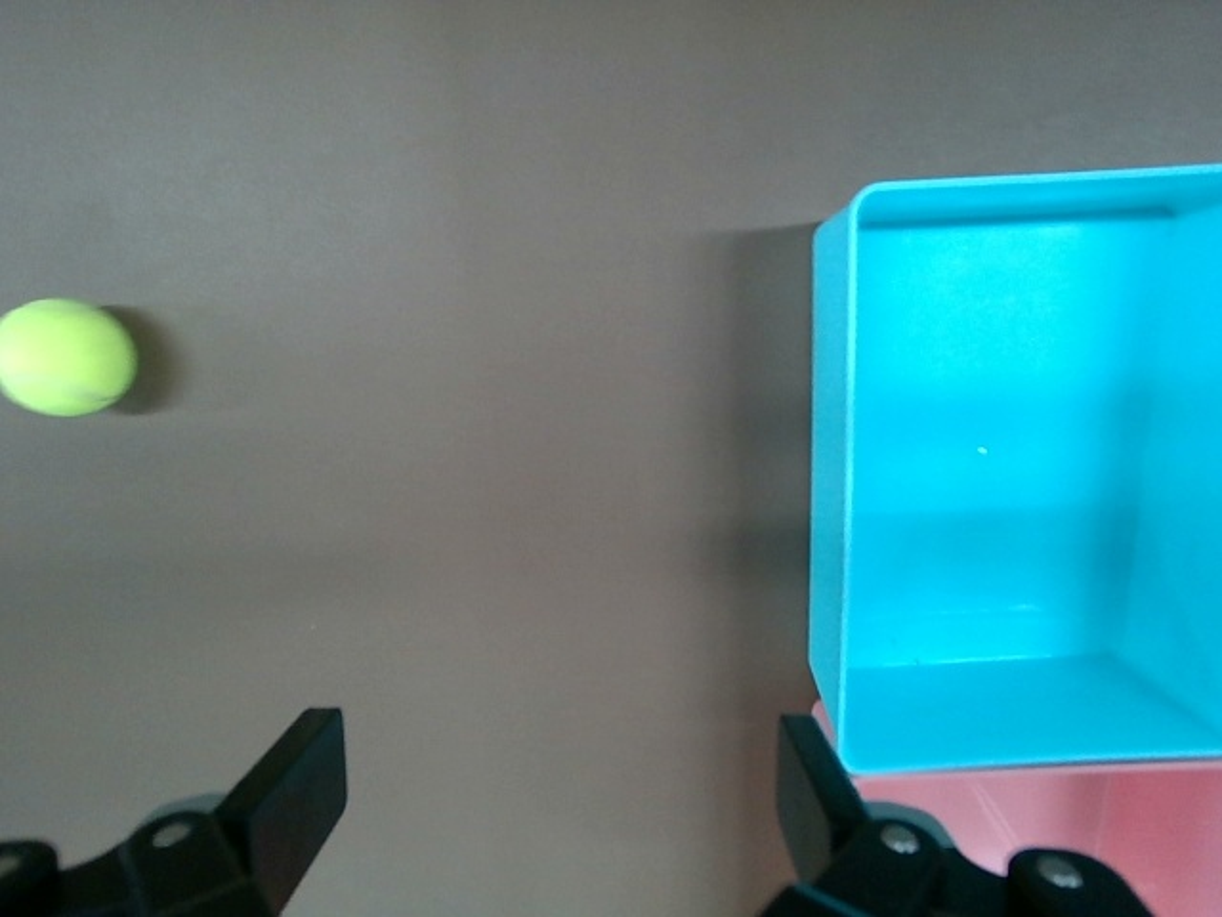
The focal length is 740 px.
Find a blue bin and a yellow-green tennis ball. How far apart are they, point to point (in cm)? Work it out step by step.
Blue bin: pixel (827, 478), depth ≈ 43.3 cm
Yellow-green tennis ball: pixel (67, 358), depth ≈ 41.6 cm
Difference across the image ≈ 44.1 cm
Depth difference = 43.3 - 41.6 = 1.7 cm
Straight-line distance = sqrt(difference across the image^2 + depth difference^2) = sqrt(44.1^2 + 1.7^2) = 44.1 cm
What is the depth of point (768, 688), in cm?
51.9
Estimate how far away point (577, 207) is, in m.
0.445
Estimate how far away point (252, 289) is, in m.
0.454
